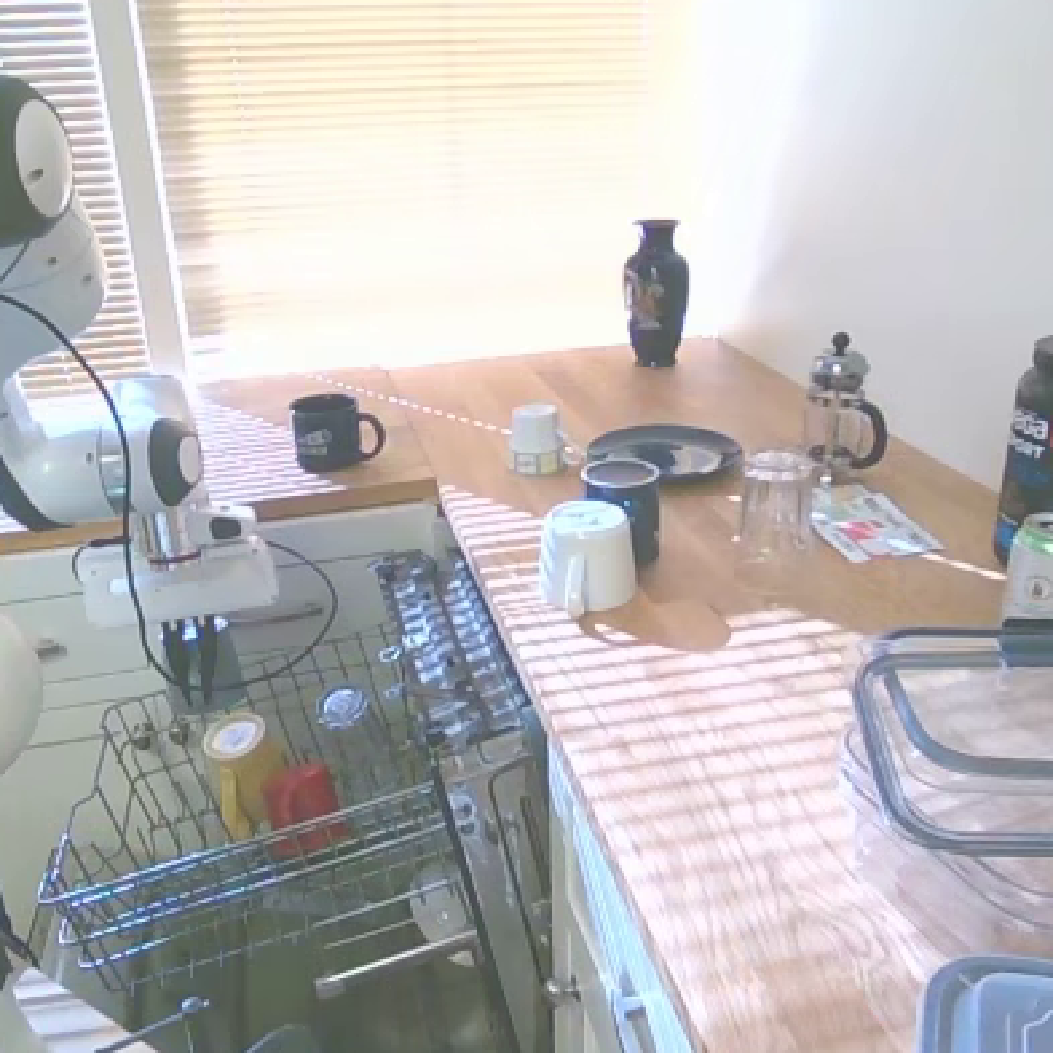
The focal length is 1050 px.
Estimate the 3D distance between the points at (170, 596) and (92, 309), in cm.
38.6
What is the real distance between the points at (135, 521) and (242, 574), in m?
0.123
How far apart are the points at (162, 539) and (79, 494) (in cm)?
12.3
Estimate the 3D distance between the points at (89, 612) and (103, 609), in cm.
1.4
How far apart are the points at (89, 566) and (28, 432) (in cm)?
19.4
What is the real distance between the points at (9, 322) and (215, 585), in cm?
39.1
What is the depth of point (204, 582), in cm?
110.4
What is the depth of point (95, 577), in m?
1.087
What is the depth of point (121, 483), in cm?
95.8
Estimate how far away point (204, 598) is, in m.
1.108
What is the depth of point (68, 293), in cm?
77.9
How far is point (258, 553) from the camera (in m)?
1.100
